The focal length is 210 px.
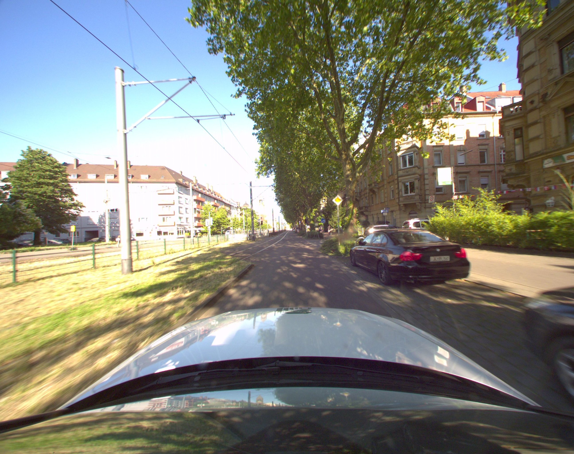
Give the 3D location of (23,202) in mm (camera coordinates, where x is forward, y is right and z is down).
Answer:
(33697, -42009, -3624)

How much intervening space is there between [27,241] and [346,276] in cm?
7870

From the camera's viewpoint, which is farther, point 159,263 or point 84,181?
point 84,181

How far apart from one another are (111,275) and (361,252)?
9.06m

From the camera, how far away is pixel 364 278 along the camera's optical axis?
21.2ft

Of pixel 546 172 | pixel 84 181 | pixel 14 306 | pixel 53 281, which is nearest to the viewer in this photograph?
pixel 14 306

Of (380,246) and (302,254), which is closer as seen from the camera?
(380,246)

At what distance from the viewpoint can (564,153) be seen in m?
11.8

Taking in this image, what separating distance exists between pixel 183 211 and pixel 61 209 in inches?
1079

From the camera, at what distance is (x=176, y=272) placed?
827 centimetres

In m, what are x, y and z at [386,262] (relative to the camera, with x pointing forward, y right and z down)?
(5.41, 2.41, 0.92)

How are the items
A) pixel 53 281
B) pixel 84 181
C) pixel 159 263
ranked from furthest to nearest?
pixel 84 181
pixel 159 263
pixel 53 281

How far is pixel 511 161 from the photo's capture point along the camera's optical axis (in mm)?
14362

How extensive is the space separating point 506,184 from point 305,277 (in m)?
15.1

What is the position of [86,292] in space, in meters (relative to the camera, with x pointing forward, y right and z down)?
(5.70, -5.41, 1.75)

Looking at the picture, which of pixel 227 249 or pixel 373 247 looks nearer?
pixel 373 247

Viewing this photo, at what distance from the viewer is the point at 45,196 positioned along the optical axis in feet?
113

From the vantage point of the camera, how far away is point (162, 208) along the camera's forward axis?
2290 inches

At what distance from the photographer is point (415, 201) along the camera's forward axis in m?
27.4

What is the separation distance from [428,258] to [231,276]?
532 centimetres

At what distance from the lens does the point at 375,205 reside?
38.4m

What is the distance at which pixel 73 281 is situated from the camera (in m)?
7.14

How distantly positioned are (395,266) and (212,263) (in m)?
7.92
